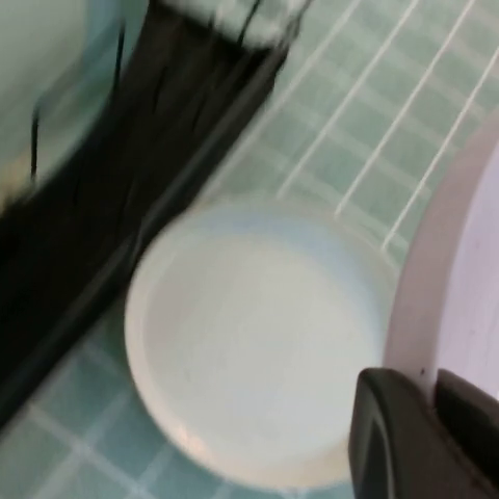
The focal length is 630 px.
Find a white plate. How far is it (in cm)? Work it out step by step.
Position in the image: (248, 333)
Edge pixels: (214, 473), (289, 205)
Span in pixels = √((289 − 214)² + (473 − 205)²) = 278 px
Actual span ≈ 18.4 cm
Depth = focal length × actual span ÷ span in pixels = 630 × 18.4 ÷ 278 = 41.7 cm
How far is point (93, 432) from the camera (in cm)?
37.9
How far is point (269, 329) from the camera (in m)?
0.41
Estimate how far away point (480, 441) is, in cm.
9.3
